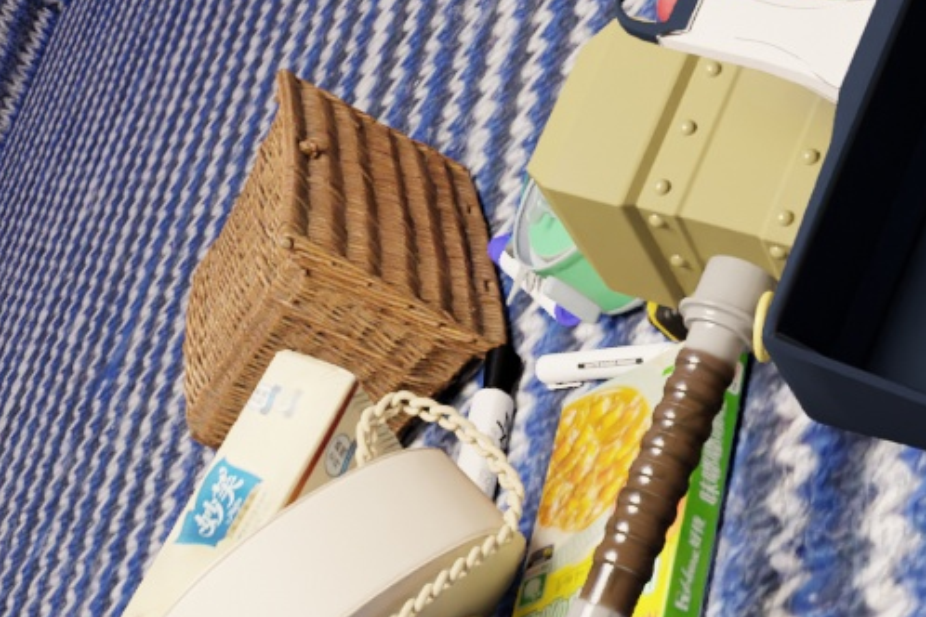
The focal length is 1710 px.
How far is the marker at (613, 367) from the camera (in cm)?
94.7
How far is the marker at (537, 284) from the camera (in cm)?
107.1
